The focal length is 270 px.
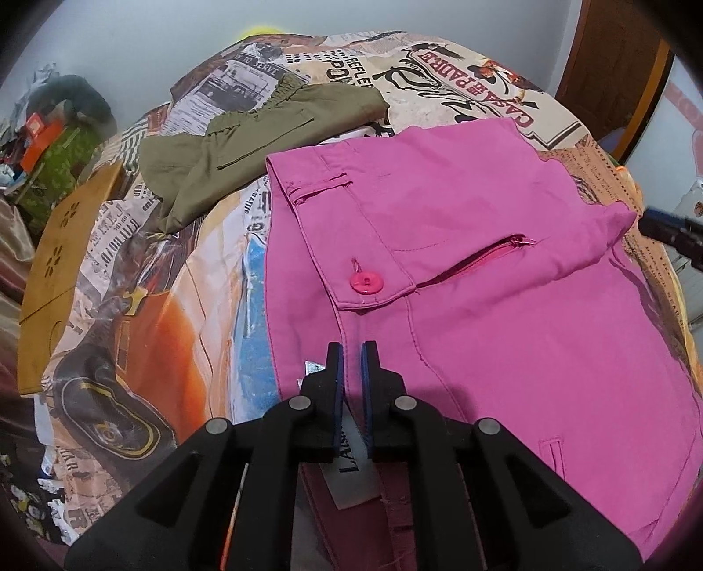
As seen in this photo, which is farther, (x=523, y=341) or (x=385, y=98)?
(x=385, y=98)

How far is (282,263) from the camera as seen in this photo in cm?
14.7

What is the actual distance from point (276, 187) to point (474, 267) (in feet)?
0.511

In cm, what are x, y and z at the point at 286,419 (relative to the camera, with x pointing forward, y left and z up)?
(6.5, 1.8, -3.7)

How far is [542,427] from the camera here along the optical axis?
0.086 meters

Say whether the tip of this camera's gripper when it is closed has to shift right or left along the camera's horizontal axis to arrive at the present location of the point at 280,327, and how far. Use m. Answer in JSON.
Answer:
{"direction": "left", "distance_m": 0.033}

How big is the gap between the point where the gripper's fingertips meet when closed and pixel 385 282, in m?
0.039

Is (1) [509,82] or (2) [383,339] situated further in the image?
(1) [509,82]

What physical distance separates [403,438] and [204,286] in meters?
0.167

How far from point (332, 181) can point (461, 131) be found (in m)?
0.183

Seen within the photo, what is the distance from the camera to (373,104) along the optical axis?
0.779 ft

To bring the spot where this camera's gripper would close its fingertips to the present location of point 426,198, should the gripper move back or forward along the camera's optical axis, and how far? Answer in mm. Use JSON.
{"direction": "forward", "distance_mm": 51}

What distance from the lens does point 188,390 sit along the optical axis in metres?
0.151

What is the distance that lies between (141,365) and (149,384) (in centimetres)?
1.7

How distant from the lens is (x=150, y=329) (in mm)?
166

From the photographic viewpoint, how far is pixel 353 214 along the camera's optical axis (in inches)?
6.62

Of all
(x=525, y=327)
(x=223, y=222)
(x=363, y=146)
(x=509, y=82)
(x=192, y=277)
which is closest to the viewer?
(x=525, y=327)

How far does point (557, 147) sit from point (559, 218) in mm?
234

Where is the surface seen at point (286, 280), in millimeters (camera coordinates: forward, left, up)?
(138, 35, 2)

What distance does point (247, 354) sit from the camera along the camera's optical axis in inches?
5.25

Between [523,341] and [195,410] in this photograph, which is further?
[195,410]

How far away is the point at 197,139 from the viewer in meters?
0.307

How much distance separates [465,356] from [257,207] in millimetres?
188

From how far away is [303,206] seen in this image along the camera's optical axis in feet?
0.582

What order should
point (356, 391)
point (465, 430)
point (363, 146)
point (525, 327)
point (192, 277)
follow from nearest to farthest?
point (465, 430) → point (356, 391) → point (525, 327) → point (192, 277) → point (363, 146)

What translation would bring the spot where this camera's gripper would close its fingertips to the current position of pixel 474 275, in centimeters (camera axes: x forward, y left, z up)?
(0.4, -6.6, 3.9)

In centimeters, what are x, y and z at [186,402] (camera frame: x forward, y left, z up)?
(14.9, 11.7, -8.4)
